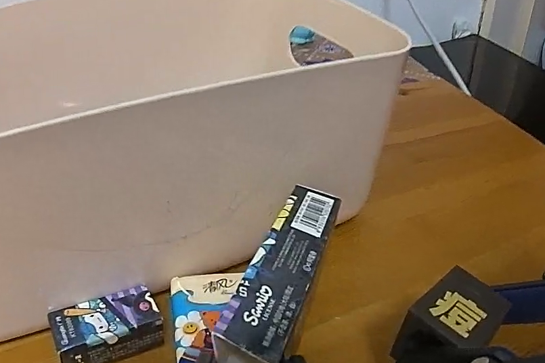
Q: If the image centre were the origin and the x-axis pointed right, would the beige plastic bin at (x=116, y=156)'s x value be negative or positive?
A: negative
Q: Which would you need a smaller bag to carry, the beige plastic bin at (x=116, y=156) or the small dark box at (x=106, y=328)?
A: the small dark box
